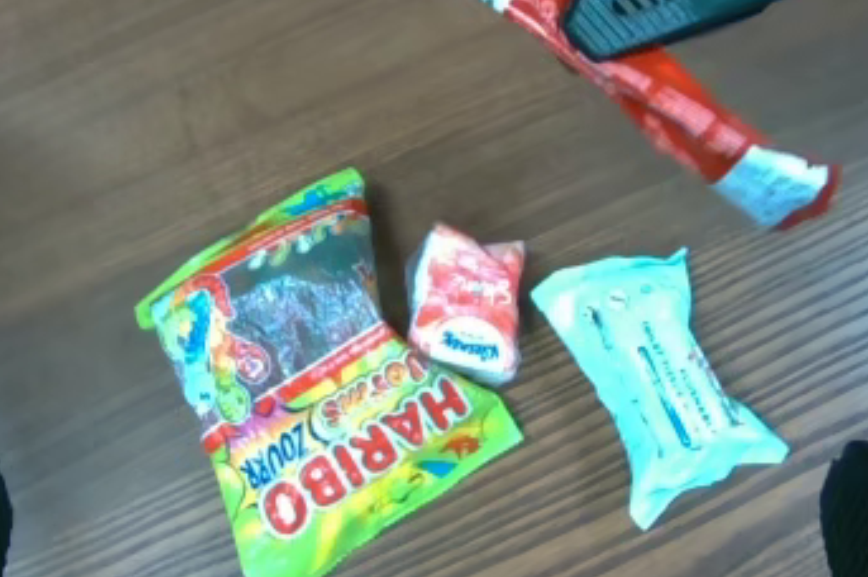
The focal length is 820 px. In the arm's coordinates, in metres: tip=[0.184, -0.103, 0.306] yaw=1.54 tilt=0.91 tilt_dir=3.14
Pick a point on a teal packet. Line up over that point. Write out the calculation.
Teal packet: pixel (616, 299)
Where the gripper would land: (434, 570)
Error right in the image ≈ 0.088 m
Error up in the image ≈ 0.121 m
Image right, in the arm's axes = (cos(yaw), sin(yaw)) = (cos(1.54), sin(1.54)) = (0.031, 1.000)
Image up, in the arm's axes = (-sin(yaw), cos(yaw)) = (-1.000, 0.031)
Move = error right × image right + error up × image up = 0.088 × (0.031, 1.000) + 0.121 × (-1.000, 0.031) = (-0.118, 0.092) m
Target = tip + move = (0.184, -0.103) + (-0.118, 0.092) = (0.066, -0.011) m
Length of the move = √((-0.118)² + 0.092²) = 0.150 m
Already lined up (within 0.02 m)? 0.150 ≥ 0.02, so no
